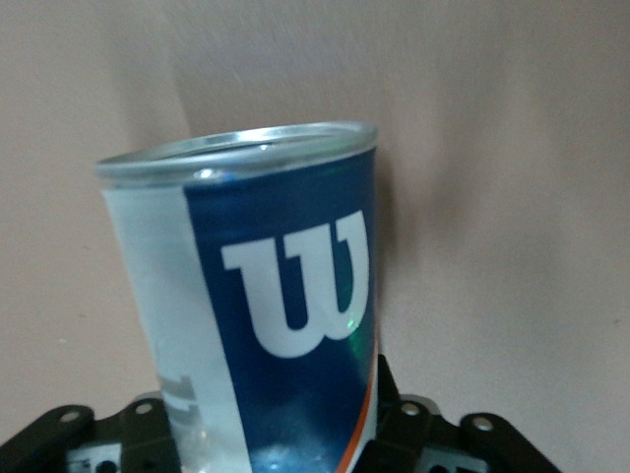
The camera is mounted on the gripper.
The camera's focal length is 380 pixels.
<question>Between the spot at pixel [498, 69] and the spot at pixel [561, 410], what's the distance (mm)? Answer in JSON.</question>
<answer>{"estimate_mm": 168}</answer>
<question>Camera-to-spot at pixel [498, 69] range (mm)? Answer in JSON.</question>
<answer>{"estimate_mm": 139}</answer>
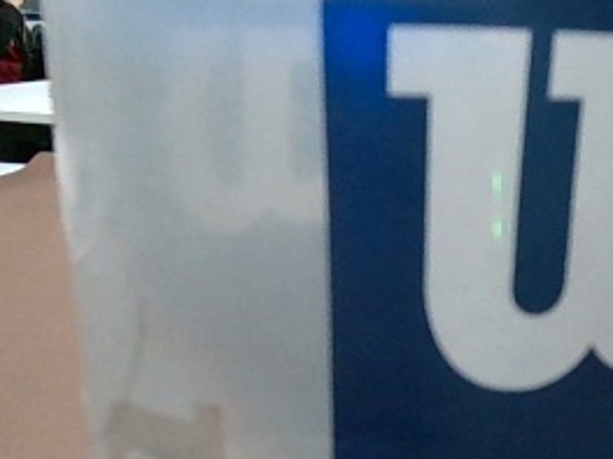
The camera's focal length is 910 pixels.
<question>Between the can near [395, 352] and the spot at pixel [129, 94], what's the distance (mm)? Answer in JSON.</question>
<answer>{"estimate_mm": 29}</answer>
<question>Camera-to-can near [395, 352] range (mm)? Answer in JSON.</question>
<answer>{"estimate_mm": 72}</answer>
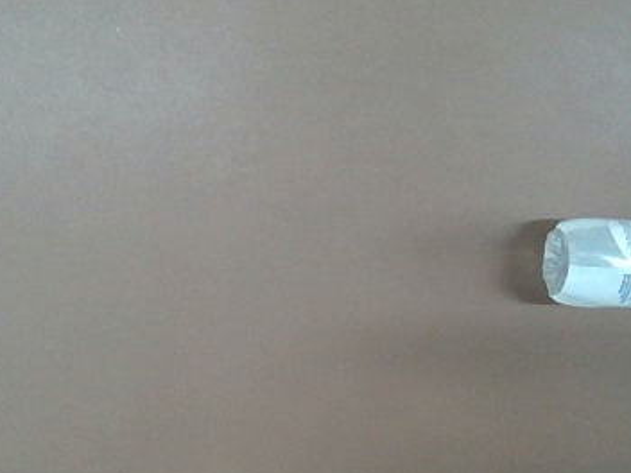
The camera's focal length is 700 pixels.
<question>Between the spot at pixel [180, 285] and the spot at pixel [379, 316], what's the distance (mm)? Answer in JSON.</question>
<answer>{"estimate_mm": 181}</answer>
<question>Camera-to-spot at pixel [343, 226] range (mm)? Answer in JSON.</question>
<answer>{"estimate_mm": 617}</answer>
